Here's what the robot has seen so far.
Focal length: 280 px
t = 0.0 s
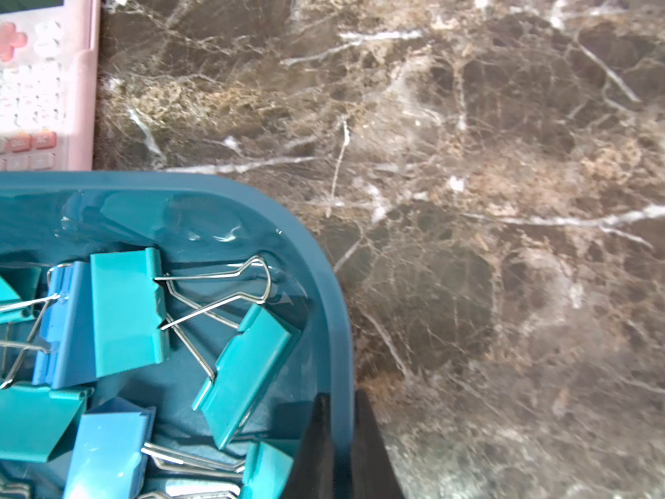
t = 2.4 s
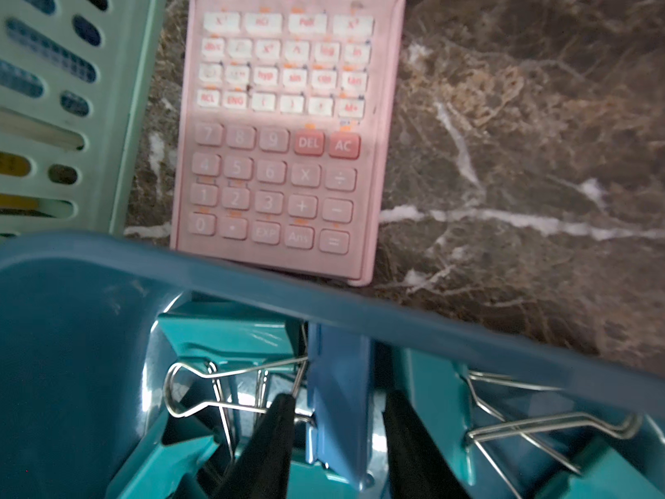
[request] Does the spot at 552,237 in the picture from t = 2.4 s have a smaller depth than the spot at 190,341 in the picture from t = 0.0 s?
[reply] Yes.
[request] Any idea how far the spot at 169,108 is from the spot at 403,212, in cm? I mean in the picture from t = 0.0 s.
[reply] 14.5
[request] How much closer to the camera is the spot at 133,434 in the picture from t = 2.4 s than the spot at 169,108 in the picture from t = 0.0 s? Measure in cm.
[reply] 3.5
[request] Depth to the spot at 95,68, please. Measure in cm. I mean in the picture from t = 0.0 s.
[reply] 16.3
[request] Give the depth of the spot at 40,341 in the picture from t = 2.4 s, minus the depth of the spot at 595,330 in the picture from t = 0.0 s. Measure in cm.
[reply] -4.7
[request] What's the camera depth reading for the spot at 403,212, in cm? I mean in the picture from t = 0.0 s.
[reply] 14.7
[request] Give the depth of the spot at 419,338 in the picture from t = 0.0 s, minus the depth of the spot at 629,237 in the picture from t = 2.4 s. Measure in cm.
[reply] 3.6
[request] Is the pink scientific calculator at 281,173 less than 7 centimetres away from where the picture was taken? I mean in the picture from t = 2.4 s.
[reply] No.
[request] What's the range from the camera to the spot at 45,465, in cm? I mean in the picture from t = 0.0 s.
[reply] 13.5
